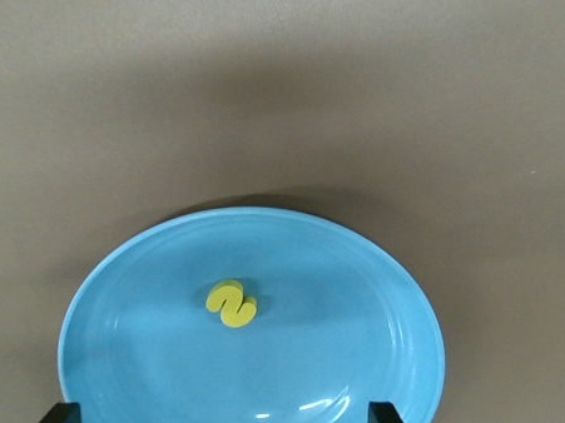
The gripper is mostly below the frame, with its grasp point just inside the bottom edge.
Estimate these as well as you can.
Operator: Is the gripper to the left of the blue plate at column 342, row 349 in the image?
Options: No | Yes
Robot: Yes
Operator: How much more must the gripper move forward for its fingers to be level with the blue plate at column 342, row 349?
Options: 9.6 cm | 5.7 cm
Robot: 9.6 cm
